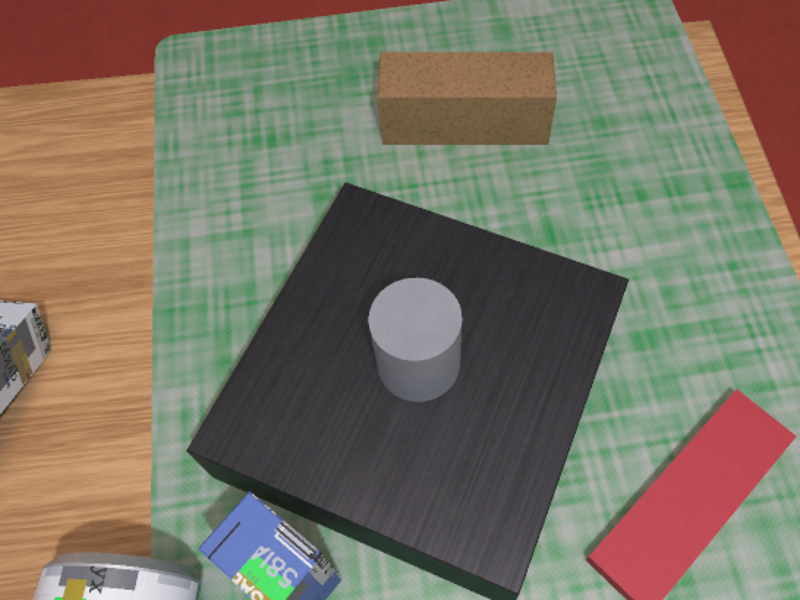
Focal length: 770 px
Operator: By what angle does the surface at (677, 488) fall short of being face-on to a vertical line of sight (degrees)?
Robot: About 0 degrees
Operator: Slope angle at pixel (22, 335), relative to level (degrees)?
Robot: About 90 degrees
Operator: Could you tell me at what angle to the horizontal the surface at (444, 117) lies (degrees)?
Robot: About 90 degrees
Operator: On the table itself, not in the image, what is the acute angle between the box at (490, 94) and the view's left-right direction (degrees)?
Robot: About 2 degrees
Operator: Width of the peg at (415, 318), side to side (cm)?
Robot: About 3.2 cm
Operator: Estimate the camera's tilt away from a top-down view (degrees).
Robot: About 29 degrees
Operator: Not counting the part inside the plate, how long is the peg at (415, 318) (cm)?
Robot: About 3.8 cm
